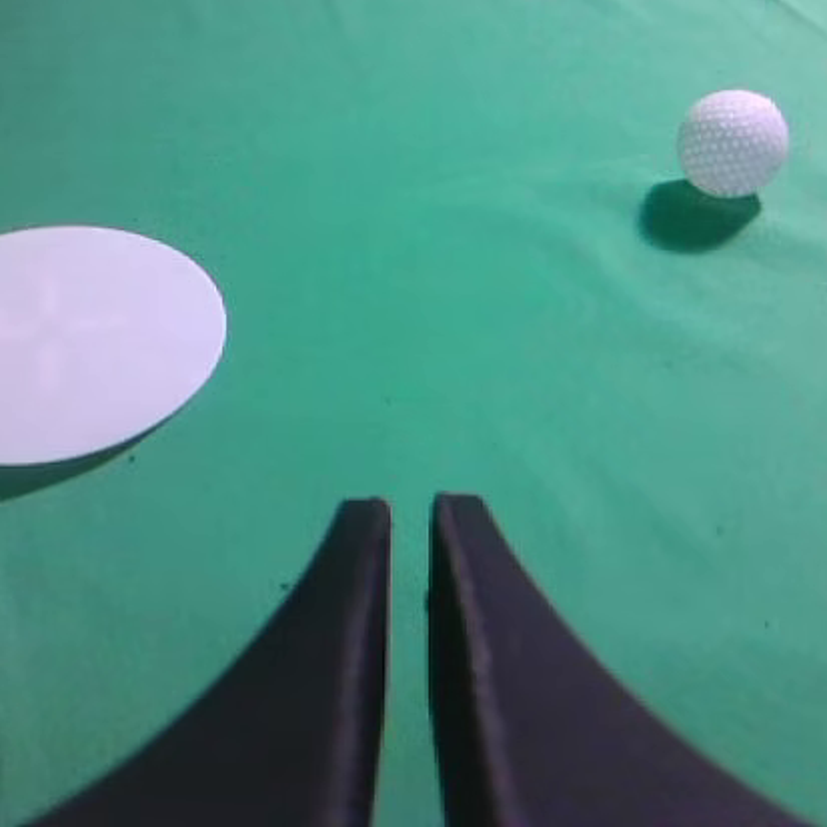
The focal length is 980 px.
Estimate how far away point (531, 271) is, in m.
0.36
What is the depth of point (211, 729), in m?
0.07
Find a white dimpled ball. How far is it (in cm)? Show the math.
Position in the image: (731, 141)
Edges: (732, 91), (732, 197)
Apparent size = 197 − 91 = 106 px
Real size ≈ 3.9 cm
Depth = focal length × real size / apparent size = 980 × 3.9 / 106 = 36.1 cm
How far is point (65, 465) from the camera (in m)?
0.30
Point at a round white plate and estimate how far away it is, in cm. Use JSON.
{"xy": [47, 345], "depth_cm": 33.9}
